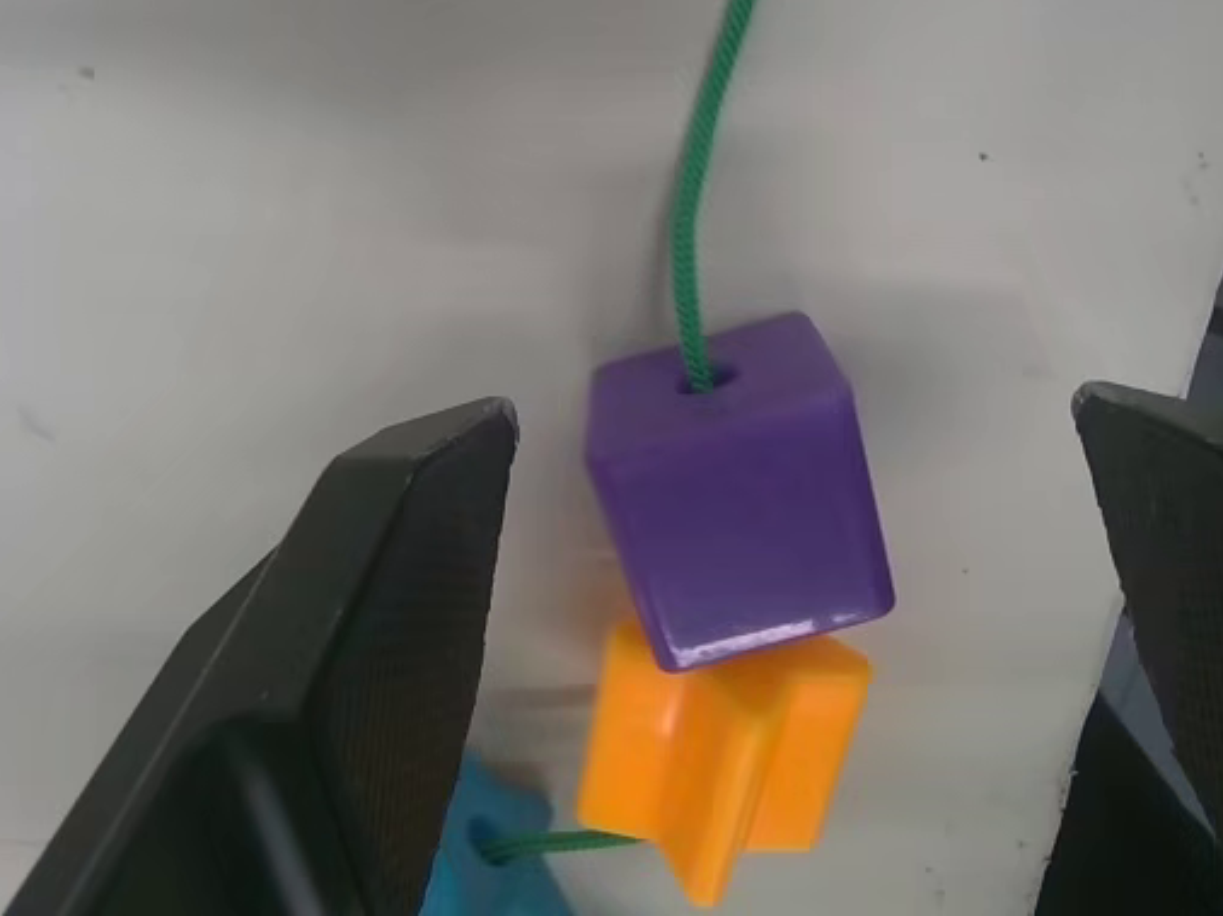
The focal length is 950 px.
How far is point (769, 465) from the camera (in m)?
0.10
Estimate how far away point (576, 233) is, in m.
0.12
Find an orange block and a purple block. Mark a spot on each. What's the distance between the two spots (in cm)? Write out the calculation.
Orange block: at (719, 748), depth ≈ 11.5 cm
Purple block: at (733, 494), depth ≈ 10.2 cm
Difference across the image ≈ 3.3 cm
Depth difference = 11.5 − 10.2 = 1.3 cm
Distance = √(difference across the image² + depth difference²) = √(3.3² + 1.3²) = 3.5 cm
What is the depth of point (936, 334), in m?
0.13
